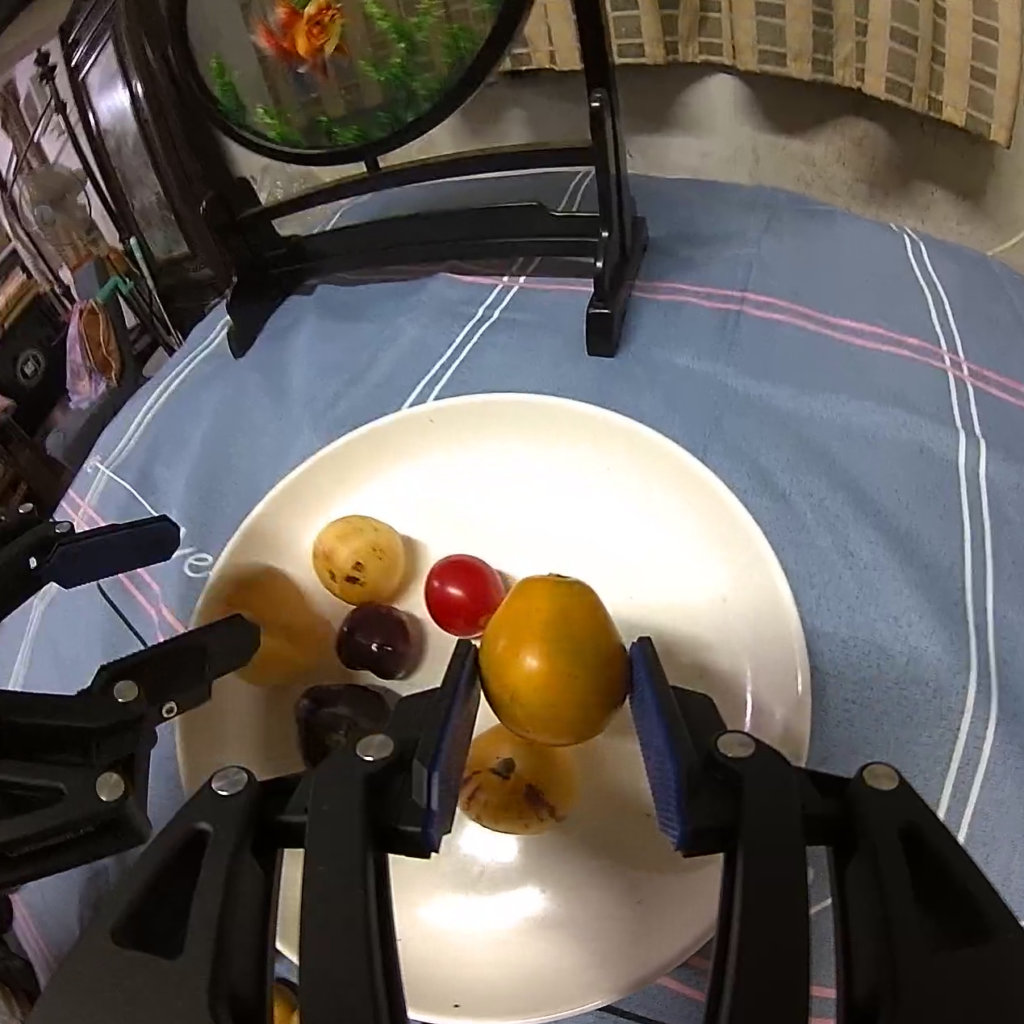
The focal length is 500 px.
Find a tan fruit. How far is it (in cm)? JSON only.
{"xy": [358, 555], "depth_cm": 18.1}
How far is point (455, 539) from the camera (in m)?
0.214
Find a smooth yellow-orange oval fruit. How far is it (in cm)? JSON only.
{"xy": [551, 657], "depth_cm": 10.0}
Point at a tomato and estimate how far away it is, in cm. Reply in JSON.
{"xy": [461, 587], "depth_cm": 17.5}
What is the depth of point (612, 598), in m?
0.187
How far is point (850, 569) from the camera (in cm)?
17.7
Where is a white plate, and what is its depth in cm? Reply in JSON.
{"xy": [511, 930], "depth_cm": 12.9}
